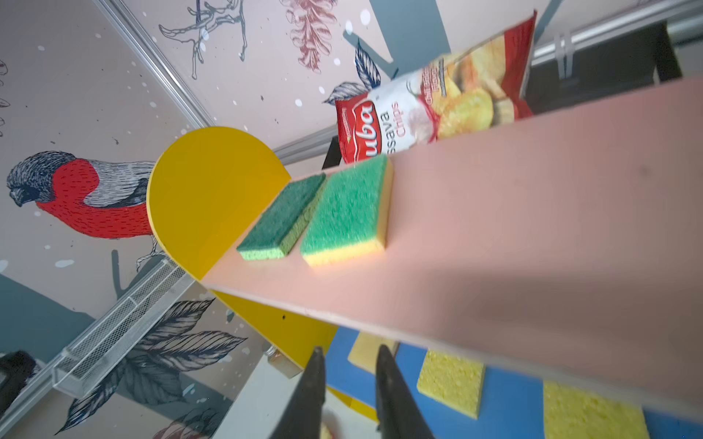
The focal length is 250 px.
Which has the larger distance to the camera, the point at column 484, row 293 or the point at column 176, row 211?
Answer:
point at column 176, row 211
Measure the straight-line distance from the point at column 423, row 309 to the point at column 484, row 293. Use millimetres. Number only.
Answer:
32
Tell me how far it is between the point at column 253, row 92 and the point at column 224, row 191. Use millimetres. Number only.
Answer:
333
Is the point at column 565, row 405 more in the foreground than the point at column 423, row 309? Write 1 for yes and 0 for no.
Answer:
0
